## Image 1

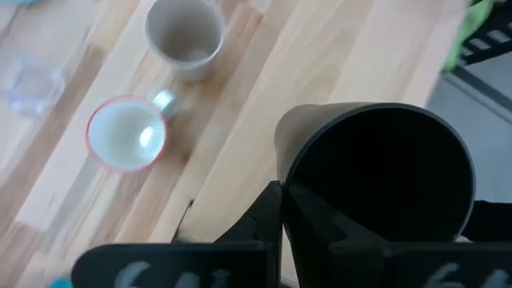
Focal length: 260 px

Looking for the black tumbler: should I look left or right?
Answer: right
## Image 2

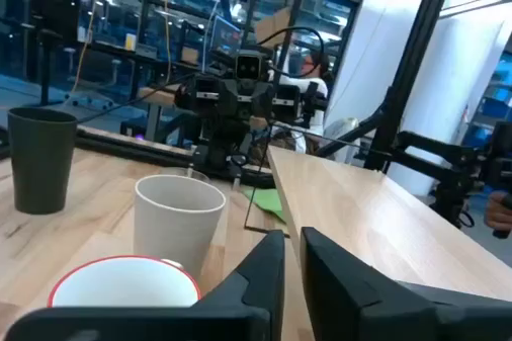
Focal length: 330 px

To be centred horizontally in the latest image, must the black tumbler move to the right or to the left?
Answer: right
